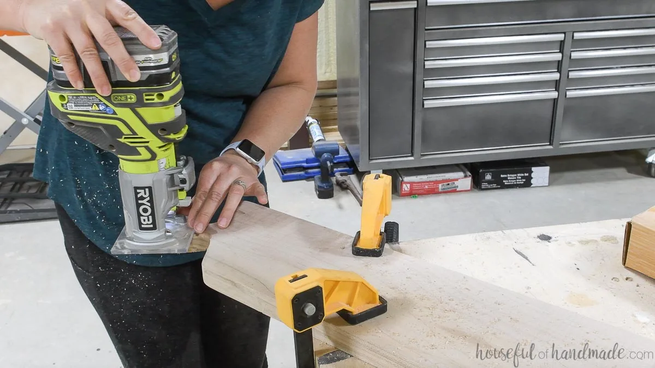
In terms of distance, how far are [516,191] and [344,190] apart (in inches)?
35.4

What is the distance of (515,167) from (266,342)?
2.10 m

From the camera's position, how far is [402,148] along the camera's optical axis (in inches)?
109

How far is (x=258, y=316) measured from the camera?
1135 mm

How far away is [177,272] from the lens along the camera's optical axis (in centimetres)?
103

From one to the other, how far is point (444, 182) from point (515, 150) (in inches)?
15.7

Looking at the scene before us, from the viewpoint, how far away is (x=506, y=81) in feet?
8.76

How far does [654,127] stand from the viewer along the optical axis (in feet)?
9.65

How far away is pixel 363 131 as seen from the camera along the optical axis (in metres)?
2.67

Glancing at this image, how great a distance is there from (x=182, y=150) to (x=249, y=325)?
1.28 ft

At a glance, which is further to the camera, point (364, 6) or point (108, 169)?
point (364, 6)

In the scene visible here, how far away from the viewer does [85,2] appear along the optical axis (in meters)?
0.64

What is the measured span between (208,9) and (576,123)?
8.12 feet

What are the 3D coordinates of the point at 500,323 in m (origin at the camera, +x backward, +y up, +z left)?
(-0.71, -0.18, -0.22)

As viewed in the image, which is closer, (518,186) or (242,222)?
(242,222)

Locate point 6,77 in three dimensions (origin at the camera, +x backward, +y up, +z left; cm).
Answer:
(-332, 64, 192)

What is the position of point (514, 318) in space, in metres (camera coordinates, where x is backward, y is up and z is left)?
(-0.72, -0.17, -0.24)

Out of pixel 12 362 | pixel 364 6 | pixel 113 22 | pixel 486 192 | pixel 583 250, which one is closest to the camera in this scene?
pixel 113 22

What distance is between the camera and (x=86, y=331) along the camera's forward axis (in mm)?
1979

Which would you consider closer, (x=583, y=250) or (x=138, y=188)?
(x=138, y=188)

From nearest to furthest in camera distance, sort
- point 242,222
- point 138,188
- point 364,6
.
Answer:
point 138,188 < point 242,222 < point 364,6

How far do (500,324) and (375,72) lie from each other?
2.00 m

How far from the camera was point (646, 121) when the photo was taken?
291cm
